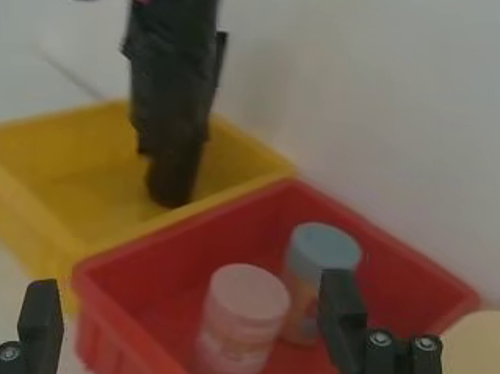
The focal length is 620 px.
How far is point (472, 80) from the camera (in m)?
0.42
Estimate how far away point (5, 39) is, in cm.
90.0
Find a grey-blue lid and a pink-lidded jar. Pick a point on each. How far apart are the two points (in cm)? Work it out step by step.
Grey-blue lid: at (320, 248), depth: about 42.2 cm
Pink-lidded jar: at (248, 302), depth: about 36.1 cm
Difference across the image: about 6.2 cm
Depth difference = 42.2 - 36.1 = 6.1 cm
Distance = sqrt(difference across the image^2 + depth difference^2) = sqrt(6.2^2 + 6.1^2) = 8.7 cm
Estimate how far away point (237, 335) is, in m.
0.36
